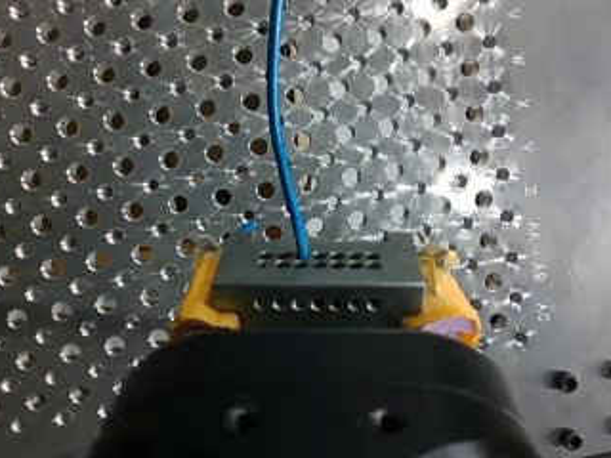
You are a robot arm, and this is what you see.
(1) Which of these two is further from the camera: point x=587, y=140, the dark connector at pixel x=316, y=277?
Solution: point x=587, y=140
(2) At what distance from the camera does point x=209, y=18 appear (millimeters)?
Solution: 251 millimeters
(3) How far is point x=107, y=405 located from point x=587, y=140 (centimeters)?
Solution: 25.6 centimeters
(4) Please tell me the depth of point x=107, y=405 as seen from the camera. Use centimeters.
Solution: 26.9 centimeters
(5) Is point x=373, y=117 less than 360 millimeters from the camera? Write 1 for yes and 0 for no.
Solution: 1
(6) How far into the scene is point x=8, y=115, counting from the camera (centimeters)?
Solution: 25.1 centimeters
